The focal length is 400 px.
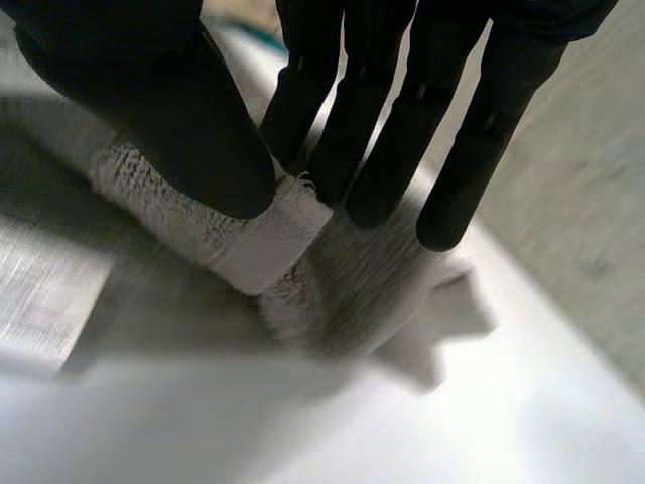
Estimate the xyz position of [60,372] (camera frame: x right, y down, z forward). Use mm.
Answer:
(-79, 41, 121)

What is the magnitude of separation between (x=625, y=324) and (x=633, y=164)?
0.20 meters

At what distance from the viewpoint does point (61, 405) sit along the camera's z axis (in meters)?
0.12

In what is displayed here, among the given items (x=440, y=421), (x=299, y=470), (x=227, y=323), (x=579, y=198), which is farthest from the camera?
(x=579, y=198)

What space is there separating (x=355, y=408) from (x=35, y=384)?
0.408 ft

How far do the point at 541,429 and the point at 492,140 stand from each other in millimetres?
240

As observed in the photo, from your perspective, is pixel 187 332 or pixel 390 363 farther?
pixel 390 363

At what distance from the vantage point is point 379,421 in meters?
0.18

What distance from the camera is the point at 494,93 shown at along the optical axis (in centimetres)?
11.0

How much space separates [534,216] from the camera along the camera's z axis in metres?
0.56

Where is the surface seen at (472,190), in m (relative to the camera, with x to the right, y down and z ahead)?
(0.046, -0.015, 0.118)

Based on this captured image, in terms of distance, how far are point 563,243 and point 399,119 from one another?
20.03 inches

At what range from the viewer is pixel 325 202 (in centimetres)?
13.2

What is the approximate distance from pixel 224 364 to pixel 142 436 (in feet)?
0.13

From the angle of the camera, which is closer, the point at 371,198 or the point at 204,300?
the point at 371,198

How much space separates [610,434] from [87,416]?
39.7cm

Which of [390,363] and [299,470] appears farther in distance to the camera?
[390,363]

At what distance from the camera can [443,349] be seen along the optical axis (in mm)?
263

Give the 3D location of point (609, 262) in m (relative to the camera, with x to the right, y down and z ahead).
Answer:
(0.369, 0.030, 0.500)

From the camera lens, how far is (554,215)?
540mm

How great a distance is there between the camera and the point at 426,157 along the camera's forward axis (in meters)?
0.66

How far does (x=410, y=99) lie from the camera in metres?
0.13

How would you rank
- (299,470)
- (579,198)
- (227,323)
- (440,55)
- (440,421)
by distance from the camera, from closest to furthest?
1. (440,55)
2. (299,470)
3. (227,323)
4. (440,421)
5. (579,198)
